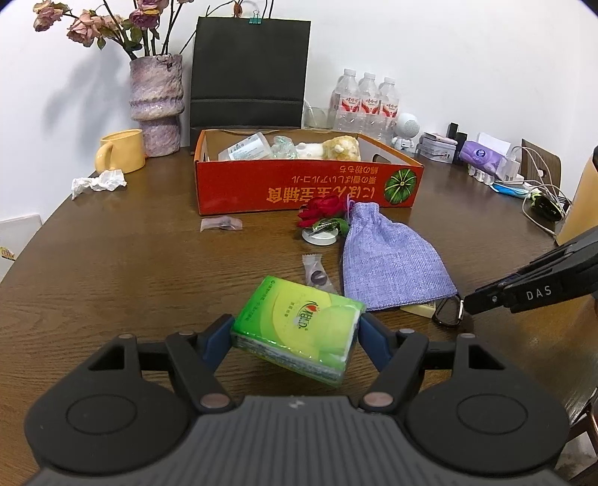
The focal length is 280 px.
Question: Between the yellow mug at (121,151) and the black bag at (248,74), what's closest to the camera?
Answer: Going with the yellow mug.

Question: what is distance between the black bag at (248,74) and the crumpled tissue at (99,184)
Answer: About 381 millimeters, straight-line.

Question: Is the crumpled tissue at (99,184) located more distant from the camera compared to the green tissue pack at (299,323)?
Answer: Yep.

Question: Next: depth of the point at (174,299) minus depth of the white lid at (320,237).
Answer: -82 millimeters.

